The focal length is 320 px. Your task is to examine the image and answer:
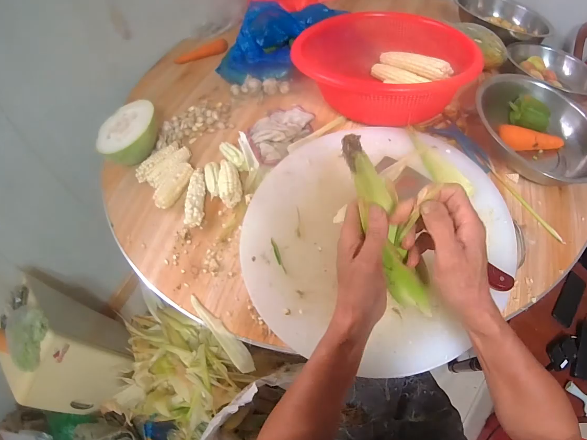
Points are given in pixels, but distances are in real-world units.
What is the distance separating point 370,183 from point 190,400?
0.74 meters

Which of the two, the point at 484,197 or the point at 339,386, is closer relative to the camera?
the point at 339,386

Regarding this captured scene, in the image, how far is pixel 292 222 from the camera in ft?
1.60

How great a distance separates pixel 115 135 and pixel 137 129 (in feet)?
0.22

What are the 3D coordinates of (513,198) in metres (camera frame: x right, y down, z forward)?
(0.388, -0.041, 0.475)

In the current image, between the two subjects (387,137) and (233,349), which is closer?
(233,349)

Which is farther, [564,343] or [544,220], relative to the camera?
[564,343]

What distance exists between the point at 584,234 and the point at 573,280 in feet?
1.13

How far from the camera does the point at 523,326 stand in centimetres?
60.2

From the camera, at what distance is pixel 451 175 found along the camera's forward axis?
18.36 inches

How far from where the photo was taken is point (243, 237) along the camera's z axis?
19.60 inches

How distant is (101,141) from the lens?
0.63 metres

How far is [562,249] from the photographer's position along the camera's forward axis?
0.41 m

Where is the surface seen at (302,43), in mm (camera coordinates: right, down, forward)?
(6, -366, 600)

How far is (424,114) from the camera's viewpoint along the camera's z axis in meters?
0.54

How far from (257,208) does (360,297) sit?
0.26 metres

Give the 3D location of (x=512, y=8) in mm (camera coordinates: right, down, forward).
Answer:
(676, -711, 695)

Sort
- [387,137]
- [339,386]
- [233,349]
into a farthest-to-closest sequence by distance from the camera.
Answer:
[387,137], [233,349], [339,386]

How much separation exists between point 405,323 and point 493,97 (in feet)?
1.60

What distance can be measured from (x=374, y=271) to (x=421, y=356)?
15.5 cm

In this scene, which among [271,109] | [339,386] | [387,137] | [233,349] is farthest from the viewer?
[271,109]

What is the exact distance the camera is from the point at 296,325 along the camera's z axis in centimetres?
41.3

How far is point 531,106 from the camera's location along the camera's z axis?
51.2 centimetres
